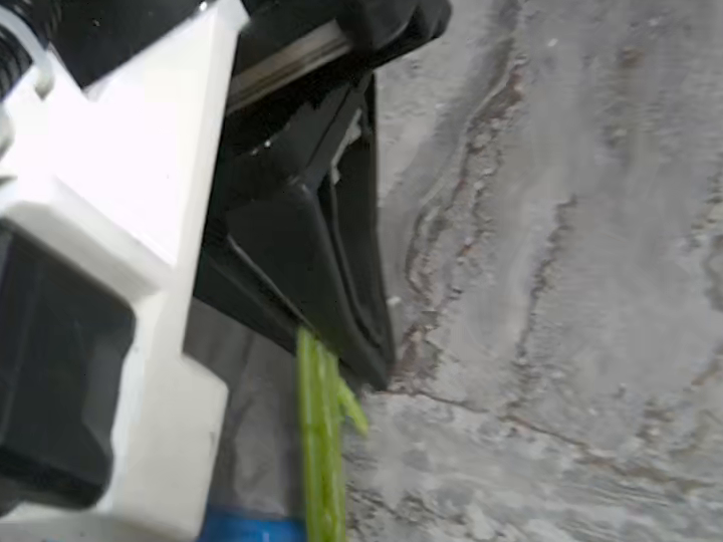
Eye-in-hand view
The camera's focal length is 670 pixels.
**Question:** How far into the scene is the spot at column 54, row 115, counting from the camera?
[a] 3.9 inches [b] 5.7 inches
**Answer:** a

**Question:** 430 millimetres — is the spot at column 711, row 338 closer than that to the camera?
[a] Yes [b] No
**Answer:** a

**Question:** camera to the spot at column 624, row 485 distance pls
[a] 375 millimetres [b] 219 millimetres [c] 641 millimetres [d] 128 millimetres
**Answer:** b

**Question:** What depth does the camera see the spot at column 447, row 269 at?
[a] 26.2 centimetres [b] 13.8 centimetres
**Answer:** a

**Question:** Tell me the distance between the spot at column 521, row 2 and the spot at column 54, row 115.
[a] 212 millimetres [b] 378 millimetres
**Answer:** a

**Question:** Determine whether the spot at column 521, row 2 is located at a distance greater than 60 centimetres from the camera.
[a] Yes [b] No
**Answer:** b

